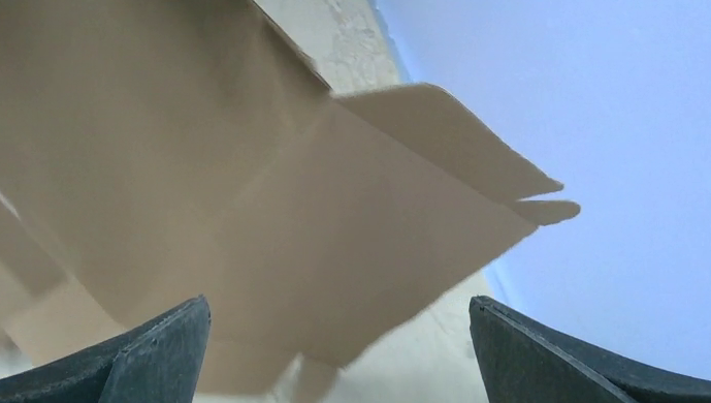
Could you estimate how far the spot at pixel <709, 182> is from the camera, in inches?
16.9 inches.

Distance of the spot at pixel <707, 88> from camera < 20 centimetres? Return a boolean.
False

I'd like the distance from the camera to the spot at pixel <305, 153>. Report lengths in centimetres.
About 25.4 centimetres from the camera.

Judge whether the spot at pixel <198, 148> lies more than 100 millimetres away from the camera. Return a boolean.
True

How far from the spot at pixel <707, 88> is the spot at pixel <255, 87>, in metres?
It comes to 0.426 metres.

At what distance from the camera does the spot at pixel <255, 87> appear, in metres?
The spot at pixel <255, 87> sits about 0.242 metres away.

